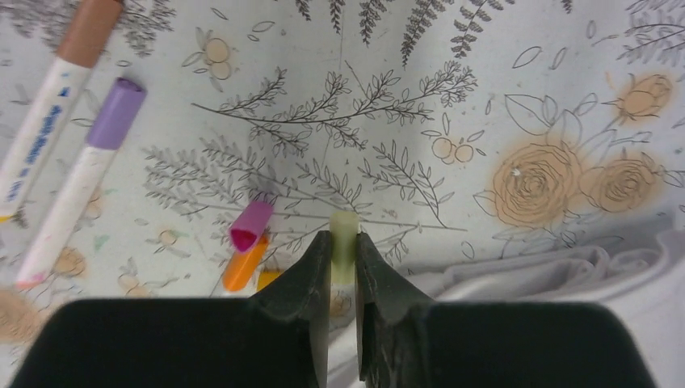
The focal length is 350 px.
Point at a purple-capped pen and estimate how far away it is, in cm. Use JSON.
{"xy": [122, 104], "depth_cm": 14.6}
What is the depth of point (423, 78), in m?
0.148
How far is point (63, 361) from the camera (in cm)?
3.1
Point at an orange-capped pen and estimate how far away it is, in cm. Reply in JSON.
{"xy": [243, 263], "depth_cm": 16.8}
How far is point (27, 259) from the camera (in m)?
0.170
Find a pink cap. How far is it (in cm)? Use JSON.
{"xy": [248, 226], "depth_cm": 14.2}
